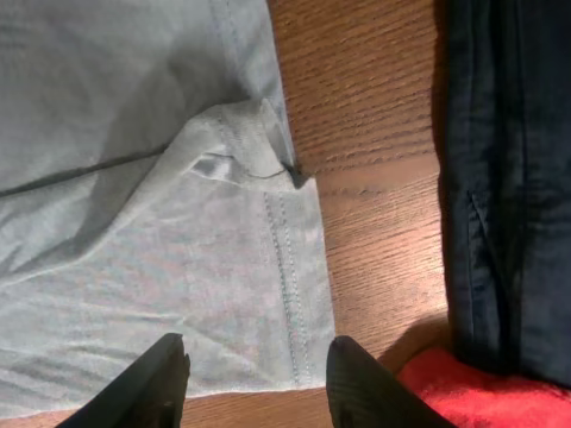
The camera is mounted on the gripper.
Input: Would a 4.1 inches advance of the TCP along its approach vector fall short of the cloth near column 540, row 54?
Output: no
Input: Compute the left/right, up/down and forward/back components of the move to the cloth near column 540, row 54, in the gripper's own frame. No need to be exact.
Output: 10 centimetres to the right / 7 centimetres up / 7 centimetres forward
